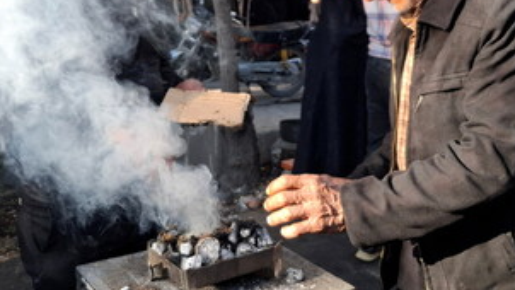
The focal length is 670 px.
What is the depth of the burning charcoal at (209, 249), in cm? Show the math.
Endpoints: (208, 235), (208, 264)
Physical size ≈ 10.2 cm
Apparent size = 264 − 235 = 29 px
Distance = focal length × physical size ÷ apparent size = 670 × 10.2 ÷ 29 = 235.7 cm
